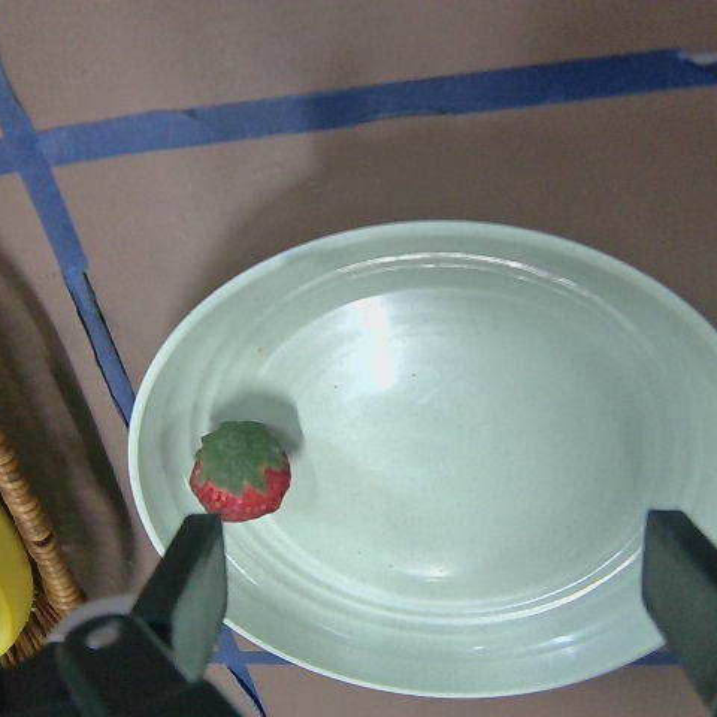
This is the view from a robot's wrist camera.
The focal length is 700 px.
L/R offset from the fingertips to the pale mint plate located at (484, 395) (cm; positive means right) ... +1.9
the pale mint plate depth along approach from the fingertips (cm) ... 6.1
the pale mint plate up/down from approach axis (gripper frame) (cm; count up as positive) ... +1.5
